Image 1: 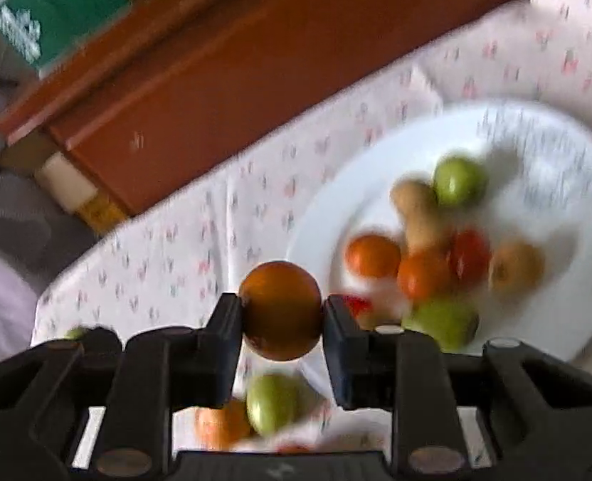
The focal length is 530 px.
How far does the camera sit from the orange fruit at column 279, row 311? 14.0 centimetres.
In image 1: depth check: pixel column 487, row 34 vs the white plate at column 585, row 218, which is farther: Pixel column 487, row 34.
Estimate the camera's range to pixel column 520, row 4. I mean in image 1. 36.9 centimetres.
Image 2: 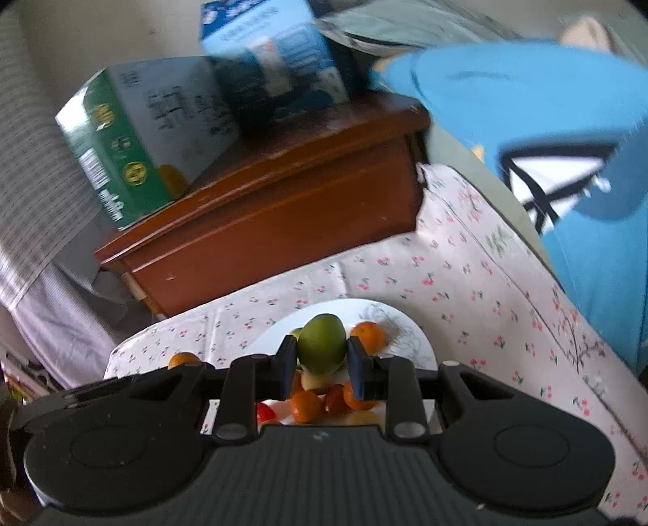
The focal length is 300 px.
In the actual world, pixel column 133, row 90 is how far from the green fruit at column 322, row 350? 36.6 centimetres.
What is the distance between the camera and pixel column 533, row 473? 3.6 centimetres.
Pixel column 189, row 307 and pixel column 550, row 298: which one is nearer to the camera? Pixel column 550, row 298.
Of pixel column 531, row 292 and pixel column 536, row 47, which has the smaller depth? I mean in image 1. Pixel column 531, row 292.
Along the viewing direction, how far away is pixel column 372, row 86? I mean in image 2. 44.4 centimetres.
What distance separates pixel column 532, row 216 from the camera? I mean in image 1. 26.9 centimetres.
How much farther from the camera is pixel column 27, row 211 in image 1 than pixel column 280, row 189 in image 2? 27.1 centimetres.
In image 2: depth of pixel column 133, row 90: 26.3 centimetres.
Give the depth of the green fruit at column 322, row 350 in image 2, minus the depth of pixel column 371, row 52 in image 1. -27.4 centimetres.
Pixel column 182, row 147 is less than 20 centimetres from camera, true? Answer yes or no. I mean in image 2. No.
